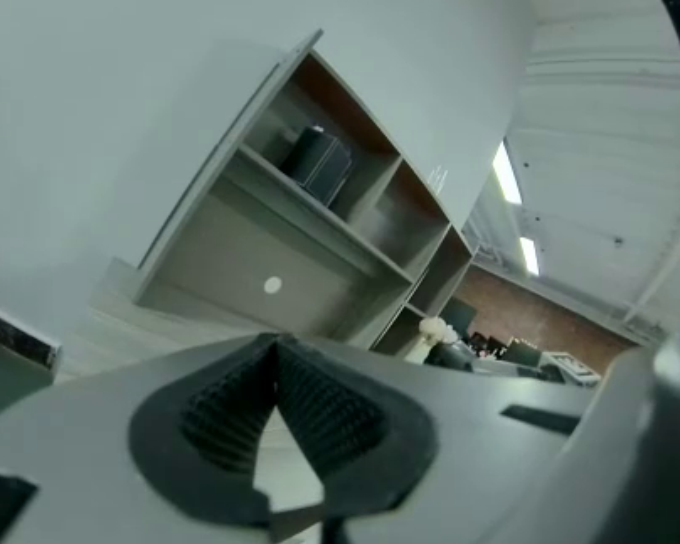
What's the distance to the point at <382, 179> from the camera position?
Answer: 549 mm
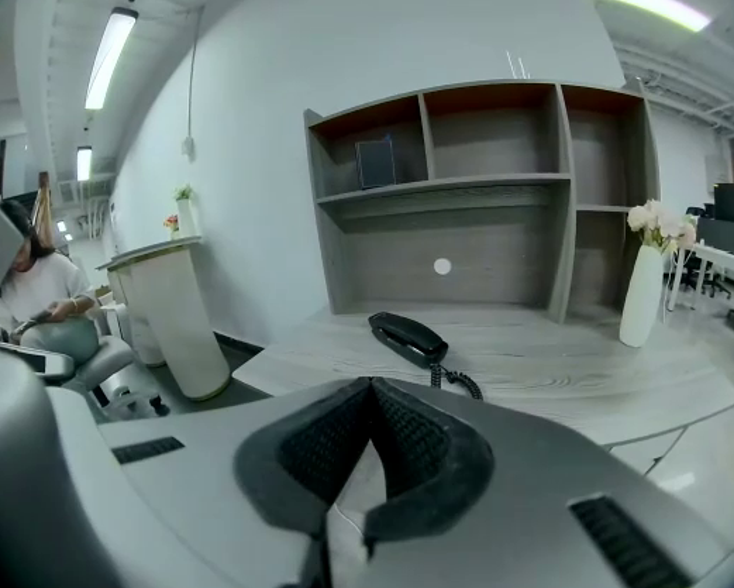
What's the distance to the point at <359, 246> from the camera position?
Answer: 680 mm
